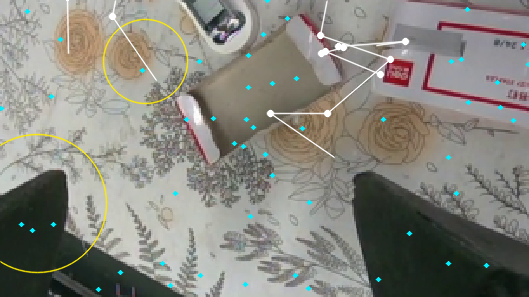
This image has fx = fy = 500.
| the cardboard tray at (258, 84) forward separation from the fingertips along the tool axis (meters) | 0.09 |
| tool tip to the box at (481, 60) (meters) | 0.11 |
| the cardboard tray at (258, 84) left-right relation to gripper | right |
